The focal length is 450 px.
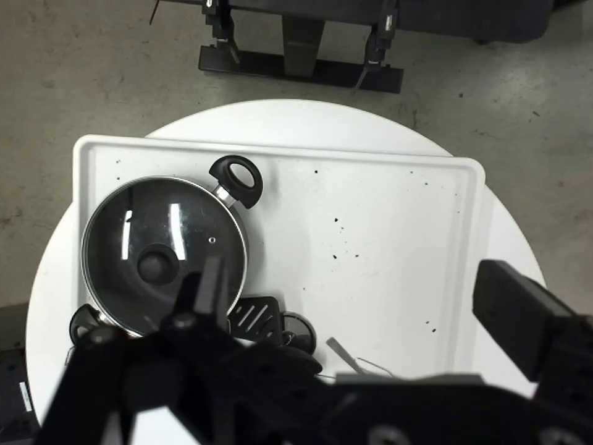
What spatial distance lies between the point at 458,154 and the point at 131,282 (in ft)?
3.788

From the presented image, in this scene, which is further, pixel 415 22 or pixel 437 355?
pixel 437 355

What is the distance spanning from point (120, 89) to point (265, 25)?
0.528 m

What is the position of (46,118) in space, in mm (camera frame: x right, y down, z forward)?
(-865, -358, 1509)

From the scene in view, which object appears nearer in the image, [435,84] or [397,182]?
[397,182]

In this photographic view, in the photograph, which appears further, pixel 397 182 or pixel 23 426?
pixel 23 426

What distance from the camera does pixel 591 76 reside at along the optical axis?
1470mm

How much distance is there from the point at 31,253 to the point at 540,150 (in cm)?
174.9

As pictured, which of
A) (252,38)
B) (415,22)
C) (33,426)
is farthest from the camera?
(252,38)

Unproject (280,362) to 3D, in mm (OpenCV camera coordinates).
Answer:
(-3, 29, 94)

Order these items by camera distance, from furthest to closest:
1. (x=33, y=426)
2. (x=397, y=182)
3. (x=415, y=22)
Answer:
(x=33, y=426), (x=397, y=182), (x=415, y=22)

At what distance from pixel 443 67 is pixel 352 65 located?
0.311 meters

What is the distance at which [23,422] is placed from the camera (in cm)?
101.1

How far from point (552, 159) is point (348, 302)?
1.096 meters

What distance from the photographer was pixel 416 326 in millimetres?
749

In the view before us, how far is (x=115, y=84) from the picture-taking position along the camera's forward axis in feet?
4.879

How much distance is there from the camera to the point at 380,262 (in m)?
0.738

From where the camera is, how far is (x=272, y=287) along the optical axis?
2.441 feet

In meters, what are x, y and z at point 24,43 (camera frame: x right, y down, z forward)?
(-0.918, -0.605, 1.471)

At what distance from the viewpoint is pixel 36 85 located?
1.493 meters

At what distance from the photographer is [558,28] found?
4.768ft

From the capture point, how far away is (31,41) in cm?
147.0

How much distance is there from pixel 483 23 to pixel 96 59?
131.7 centimetres
